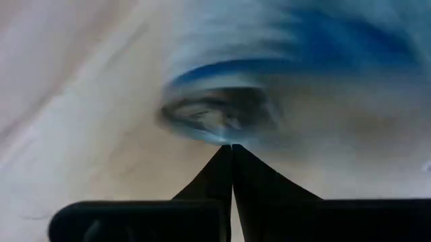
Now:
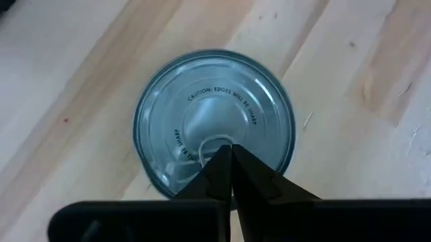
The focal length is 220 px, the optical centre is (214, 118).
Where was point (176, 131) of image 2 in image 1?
out of view
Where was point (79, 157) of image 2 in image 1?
[32, 25]
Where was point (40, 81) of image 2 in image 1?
out of view
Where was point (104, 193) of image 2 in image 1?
[59, 71]
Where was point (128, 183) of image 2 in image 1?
[87, 63]
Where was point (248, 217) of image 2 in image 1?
on the gripper
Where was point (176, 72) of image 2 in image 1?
out of view
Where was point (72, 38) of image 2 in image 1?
out of view
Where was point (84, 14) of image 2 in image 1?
out of view
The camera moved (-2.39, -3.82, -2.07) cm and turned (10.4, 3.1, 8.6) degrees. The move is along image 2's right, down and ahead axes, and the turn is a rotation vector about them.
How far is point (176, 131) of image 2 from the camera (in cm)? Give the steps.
Same point in image 1: out of view, so can't triangulate
Estimated depth ≈ 12.4 cm
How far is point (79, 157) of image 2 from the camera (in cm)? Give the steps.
Same point in image 1: (32, 25)
Lens distortion: small
With the camera's turn undone = (32, 25) rotated by (-10.4, -3.1, -8.6) degrees = (11, 94)
Shift in x = 11 - 79 = -68 px
Pixels from centre = 11 - 214 = -203 px
Depth = (focal length × move right - pixels from centre × move ahead) / shift = (220 × (-2.39) - (-203) × (-2.07)) / (-68) = (-525.8 - 420.21) / (-68) = -946.01 / (-68) = 13.9 cm
